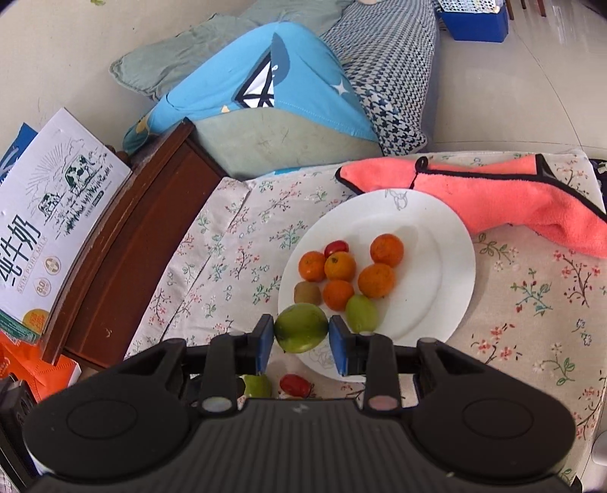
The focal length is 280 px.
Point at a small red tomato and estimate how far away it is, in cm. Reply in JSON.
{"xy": [340, 245], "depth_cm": 28.9}
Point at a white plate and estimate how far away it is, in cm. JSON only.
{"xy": [428, 300], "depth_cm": 21.9}
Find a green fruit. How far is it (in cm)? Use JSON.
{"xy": [302, 325], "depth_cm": 13.1}
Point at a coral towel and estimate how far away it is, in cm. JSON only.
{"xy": [521, 190], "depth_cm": 17.9}
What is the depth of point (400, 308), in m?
0.23
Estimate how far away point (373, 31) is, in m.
0.64
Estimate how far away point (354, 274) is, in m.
0.27
